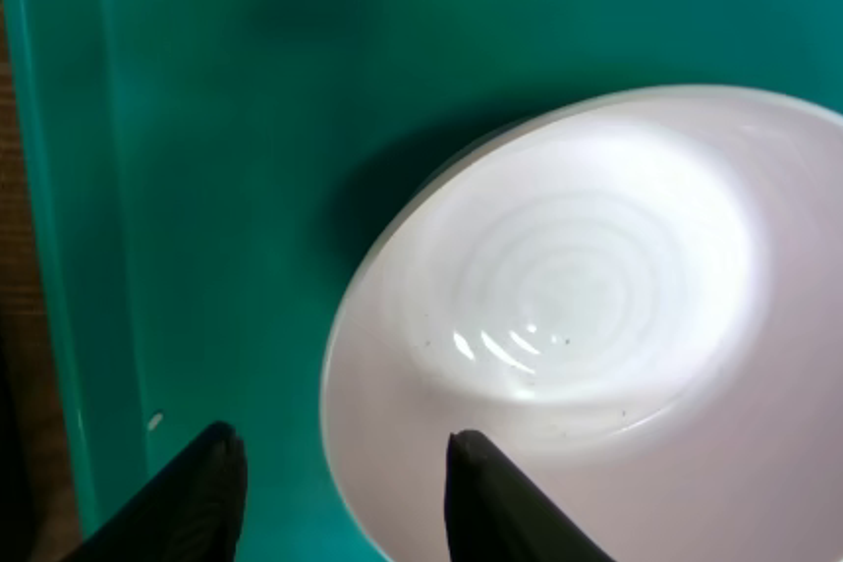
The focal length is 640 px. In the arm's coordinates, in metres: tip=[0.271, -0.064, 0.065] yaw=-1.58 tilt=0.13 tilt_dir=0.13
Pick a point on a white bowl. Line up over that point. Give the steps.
White bowl: at (663, 295)
Where the gripper would land: (347, 319)
Gap right in the image ≈ 0.080 m
Gap up in the image ≈ -0.004 m
Image right, in the arm's axes = (cos(yaw), sin(yaw)) = (cos(-1.58), sin(-1.58)) = (-0.009, -1.000)
Image up, in the arm's axes = (-sin(yaw), cos(yaw)) = (1.000, -0.009)
Move = gap right * image right + gap up * image up = 0.080 * (-0.009, -1.000) + (-0.004) * (1.000, -0.009) = (-0.005, -0.080) m
Target = tip + move = (0.271, -0.064) + (-0.005, -0.080) = (0.266, -0.144) m
Length of the move = sqrt((-0.005)^2 + (-0.080)^2) = 0.080 m
Lined up already (within 0.02 m)? 0.080 >= 0.02, so no
